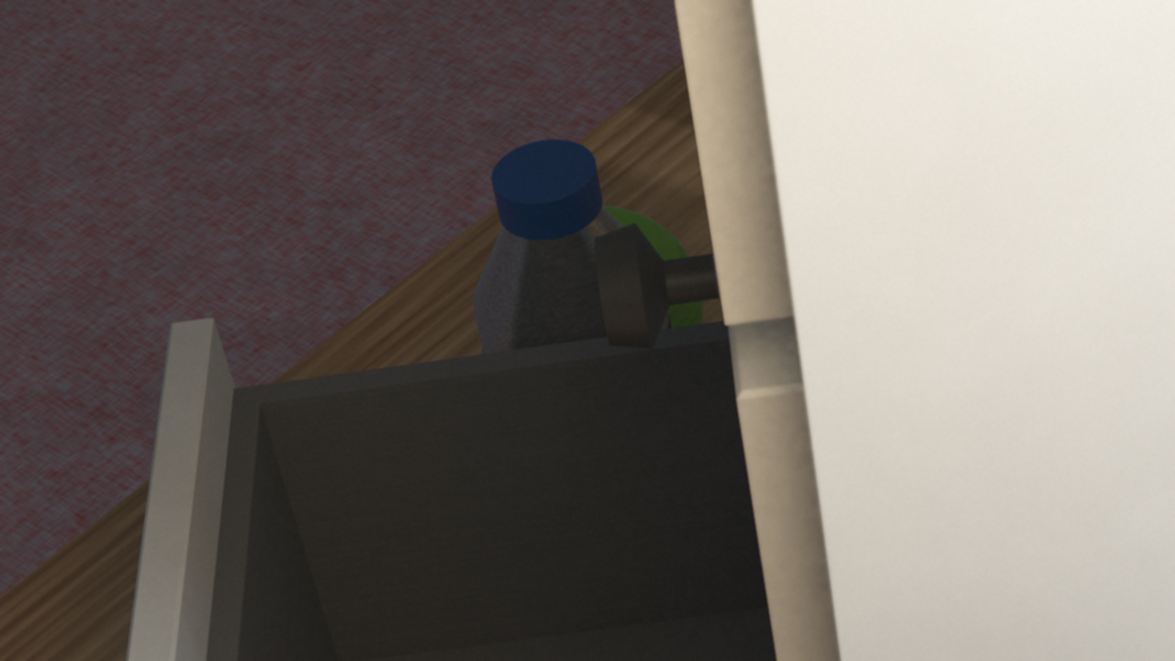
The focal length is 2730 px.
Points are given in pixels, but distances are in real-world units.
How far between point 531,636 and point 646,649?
0.036 meters

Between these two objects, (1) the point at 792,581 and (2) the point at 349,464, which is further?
(2) the point at 349,464

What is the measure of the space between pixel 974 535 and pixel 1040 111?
87mm

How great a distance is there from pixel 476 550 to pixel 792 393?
1.101 feet

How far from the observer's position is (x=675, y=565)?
79.3cm

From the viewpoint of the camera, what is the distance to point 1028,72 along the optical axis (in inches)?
15.76

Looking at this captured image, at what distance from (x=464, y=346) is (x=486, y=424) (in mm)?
189

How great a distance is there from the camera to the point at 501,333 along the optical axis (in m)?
0.783

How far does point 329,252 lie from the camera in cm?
207.9

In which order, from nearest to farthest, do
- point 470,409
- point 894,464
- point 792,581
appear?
point 894,464
point 792,581
point 470,409

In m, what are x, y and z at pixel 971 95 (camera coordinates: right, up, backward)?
(0.057, 0.035, -0.403)

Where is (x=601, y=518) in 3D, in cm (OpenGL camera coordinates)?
(0.4, -5.4, -78.0)

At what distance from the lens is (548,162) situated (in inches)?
30.42

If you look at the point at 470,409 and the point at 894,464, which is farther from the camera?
the point at 470,409

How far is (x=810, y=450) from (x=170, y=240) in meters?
1.693

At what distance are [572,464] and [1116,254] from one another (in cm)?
35.8

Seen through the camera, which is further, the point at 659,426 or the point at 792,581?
the point at 659,426

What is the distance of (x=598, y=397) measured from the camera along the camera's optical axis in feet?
2.463

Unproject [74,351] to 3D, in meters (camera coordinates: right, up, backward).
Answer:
(-0.382, -0.015, -2.033)

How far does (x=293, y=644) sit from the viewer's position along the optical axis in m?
0.748

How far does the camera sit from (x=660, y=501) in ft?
2.548

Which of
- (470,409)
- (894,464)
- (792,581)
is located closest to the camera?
(894,464)

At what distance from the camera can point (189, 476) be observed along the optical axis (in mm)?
691
